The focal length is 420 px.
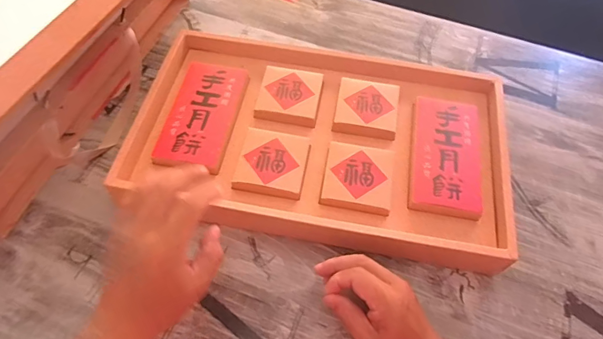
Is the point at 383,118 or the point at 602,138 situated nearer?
the point at 383,118

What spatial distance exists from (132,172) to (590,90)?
0.715 meters

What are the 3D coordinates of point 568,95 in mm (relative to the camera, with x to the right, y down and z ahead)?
(430, -120, 673)

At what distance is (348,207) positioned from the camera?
1.652ft

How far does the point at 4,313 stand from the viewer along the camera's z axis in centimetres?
47.3

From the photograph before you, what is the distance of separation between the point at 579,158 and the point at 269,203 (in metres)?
0.454

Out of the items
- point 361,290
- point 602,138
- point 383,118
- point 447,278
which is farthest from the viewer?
point 602,138

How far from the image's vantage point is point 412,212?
516 mm

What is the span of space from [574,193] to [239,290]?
0.471 m

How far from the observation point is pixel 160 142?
1.771 ft

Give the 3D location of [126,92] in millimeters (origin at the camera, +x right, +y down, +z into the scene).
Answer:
(-273, -120, 652)

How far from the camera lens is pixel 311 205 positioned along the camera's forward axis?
509mm

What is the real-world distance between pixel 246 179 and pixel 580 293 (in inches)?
16.84

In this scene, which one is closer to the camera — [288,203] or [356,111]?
[288,203]

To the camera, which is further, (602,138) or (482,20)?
(482,20)

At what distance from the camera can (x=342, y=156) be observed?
1.747ft

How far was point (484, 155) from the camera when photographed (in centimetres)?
58.0

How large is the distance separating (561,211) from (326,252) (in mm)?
325

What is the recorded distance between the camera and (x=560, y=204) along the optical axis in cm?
56.7

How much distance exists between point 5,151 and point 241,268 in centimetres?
31.6

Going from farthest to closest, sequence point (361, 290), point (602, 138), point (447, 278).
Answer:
point (602, 138) > point (447, 278) > point (361, 290)

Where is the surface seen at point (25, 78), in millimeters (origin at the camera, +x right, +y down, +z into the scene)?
(-277, -92, 418)

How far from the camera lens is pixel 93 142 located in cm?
59.4
